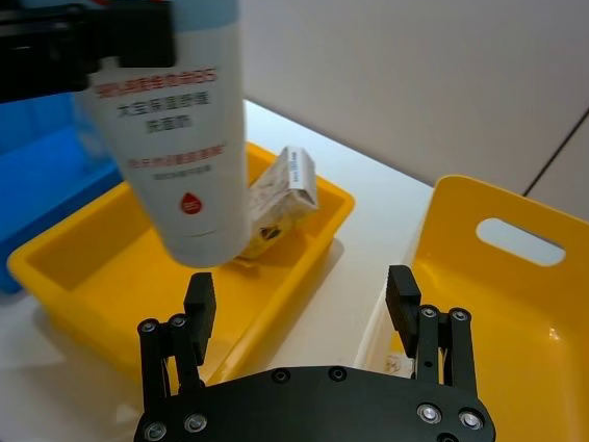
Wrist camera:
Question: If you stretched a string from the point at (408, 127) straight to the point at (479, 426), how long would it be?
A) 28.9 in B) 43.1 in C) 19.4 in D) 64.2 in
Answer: C)

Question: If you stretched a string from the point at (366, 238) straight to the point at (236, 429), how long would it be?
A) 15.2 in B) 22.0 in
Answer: A)

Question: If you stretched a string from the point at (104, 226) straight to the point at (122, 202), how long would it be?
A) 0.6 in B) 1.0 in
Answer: B)

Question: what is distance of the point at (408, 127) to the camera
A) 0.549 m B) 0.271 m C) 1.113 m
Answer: A)

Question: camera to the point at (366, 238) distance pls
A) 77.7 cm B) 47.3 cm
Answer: B)

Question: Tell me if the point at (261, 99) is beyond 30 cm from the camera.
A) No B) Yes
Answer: B)

